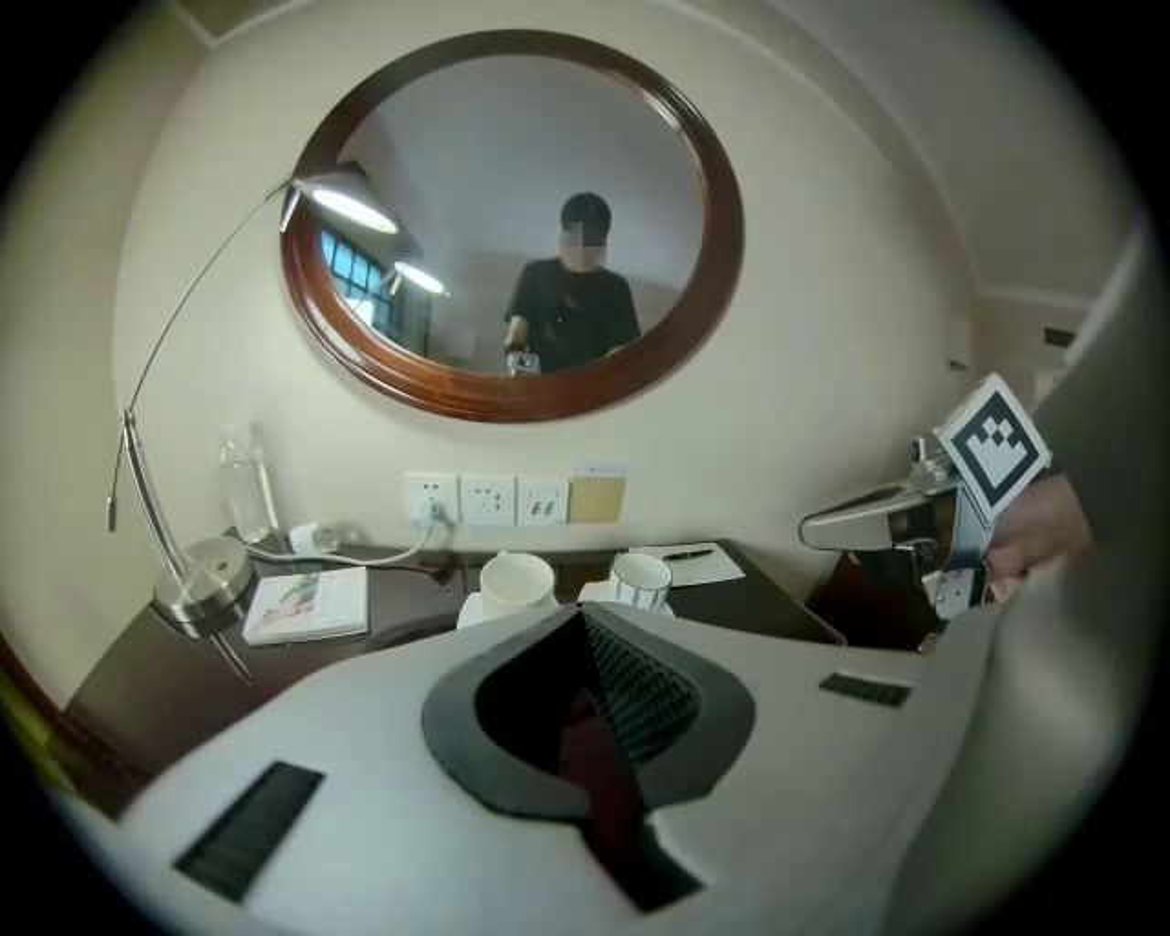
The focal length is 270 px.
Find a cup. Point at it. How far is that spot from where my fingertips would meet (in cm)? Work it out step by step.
Where the fingertips would meet: pixel (599, 589), depth ≈ 11.0 cm
Cup: pixel (640, 580), depth ≈ 32.2 cm
Forward = object depth - fingertip depth = 32.2 - 11.0 = 21.2 cm
Right of the fingertips ≈ 6.7 cm
Down from the fingertips ≈ 9.3 cm
Distance = √(forward² + right² + down²) = √(21.2² + 6.7² + 9.3²) = 24.1 cm
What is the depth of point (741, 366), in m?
0.487
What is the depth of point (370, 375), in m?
0.335
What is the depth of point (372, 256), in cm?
29.4
